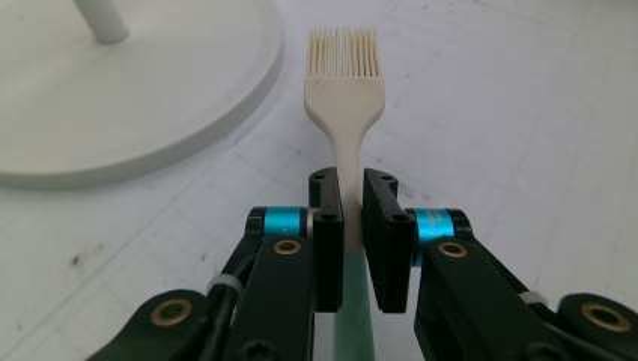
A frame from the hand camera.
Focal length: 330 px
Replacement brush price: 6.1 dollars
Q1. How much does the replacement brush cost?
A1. 6.1 dollars

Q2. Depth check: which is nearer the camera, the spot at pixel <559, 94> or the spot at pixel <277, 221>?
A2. spot at pixel <277, 221>

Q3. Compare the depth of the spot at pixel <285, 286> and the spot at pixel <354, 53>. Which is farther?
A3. spot at pixel <354, 53>

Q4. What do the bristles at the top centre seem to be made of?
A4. They seem to be made of a flexible material such as silicone or rubber.

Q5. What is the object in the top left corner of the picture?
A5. It is a round white base with a thin white post rising from it.

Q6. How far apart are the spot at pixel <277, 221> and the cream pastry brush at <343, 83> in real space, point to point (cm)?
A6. 7.4

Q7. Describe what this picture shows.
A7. A black robotic gripper with blue metallic parts holds a cream and green brush above a marked white surface, beside a round white base.

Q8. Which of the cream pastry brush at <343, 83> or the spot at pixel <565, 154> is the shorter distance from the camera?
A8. cream pastry brush at <343, 83>

